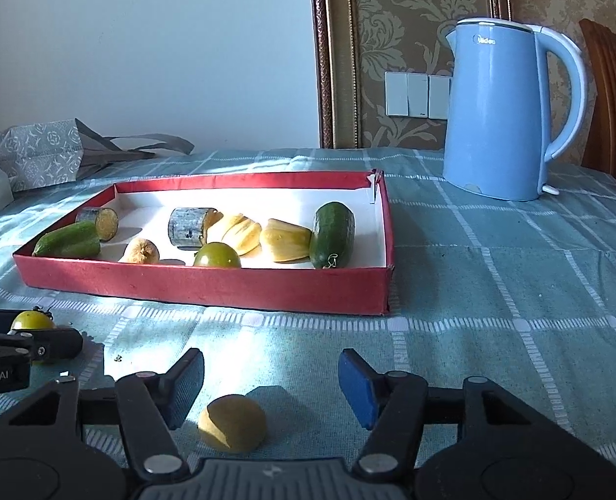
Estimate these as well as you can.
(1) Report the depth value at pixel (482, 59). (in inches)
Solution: 14.8in
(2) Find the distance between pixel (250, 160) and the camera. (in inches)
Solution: 23.2in
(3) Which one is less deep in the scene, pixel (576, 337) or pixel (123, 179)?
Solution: pixel (576, 337)
